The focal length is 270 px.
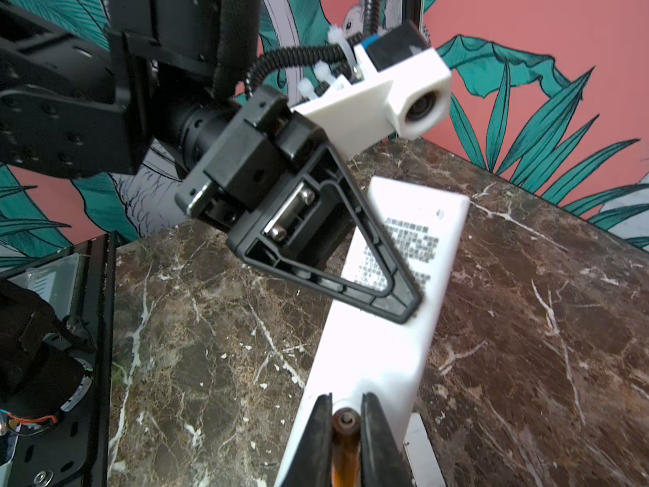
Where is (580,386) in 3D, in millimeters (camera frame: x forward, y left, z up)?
(265, -271, -141)

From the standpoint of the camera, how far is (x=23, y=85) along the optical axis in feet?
0.459

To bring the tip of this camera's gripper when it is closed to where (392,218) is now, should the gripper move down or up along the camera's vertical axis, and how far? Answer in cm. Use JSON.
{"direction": "up", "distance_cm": 6.4}

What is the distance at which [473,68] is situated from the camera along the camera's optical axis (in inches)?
21.21

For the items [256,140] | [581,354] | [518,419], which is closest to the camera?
[256,140]

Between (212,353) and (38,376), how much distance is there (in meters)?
0.161

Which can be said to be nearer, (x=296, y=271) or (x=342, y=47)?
(x=296, y=271)

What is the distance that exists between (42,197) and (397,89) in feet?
2.066

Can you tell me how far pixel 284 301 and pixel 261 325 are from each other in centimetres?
4.4

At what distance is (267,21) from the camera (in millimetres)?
540

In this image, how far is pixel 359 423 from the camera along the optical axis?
8.1cm

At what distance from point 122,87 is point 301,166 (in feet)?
0.347

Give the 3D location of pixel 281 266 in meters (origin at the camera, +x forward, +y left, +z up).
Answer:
(0.129, 0.020, -0.010)

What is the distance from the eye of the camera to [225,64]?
15.1cm

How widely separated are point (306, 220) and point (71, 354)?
0.422m

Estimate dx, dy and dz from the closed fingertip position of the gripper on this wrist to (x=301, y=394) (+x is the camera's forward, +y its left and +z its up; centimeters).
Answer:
(21.5, 3.1, -10.7)

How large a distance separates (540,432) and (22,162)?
0.430 m

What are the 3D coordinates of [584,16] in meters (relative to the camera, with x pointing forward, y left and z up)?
(0.371, -0.369, 0.301)

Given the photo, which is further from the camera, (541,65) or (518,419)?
(541,65)

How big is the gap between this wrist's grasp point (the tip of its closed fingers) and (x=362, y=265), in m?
0.057

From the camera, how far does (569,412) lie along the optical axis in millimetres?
252

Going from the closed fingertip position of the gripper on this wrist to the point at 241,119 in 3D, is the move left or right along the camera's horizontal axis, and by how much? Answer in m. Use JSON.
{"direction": "left", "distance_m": 0.041}

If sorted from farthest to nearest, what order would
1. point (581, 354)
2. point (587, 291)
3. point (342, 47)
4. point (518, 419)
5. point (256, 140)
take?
point (587, 291)
point (581, 354)
point (518, 419)
point (342, 47)
point (256, 140)

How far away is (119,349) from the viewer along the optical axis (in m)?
0.386

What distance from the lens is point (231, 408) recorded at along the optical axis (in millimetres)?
309

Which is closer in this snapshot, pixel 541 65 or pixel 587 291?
pixel 587 291

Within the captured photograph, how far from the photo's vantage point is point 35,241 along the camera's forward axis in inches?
21.10
